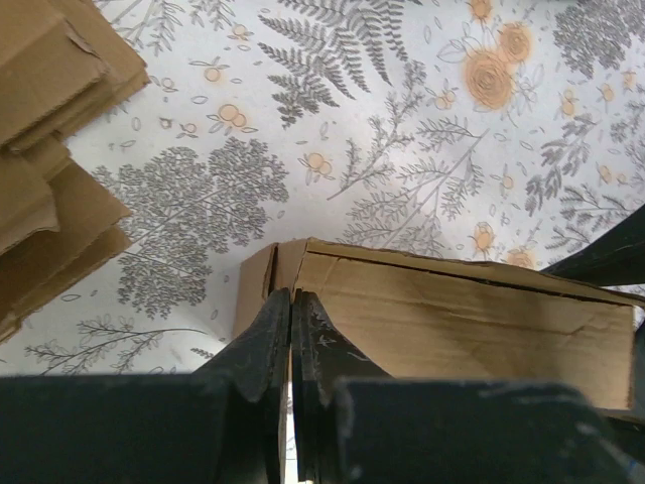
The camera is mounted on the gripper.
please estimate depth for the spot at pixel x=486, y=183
31.7 cm
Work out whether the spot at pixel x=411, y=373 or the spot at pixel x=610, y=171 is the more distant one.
the spot at pixel x=610, y=171
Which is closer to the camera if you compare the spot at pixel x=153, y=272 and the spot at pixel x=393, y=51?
the spot at pixel x=153, y=272
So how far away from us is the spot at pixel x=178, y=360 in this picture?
23.6 cm
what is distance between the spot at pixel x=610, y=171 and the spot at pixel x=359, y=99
22.7 cm
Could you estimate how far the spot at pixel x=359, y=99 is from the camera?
28.6 cm
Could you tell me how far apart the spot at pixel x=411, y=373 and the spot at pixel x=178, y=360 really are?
13.0 cm
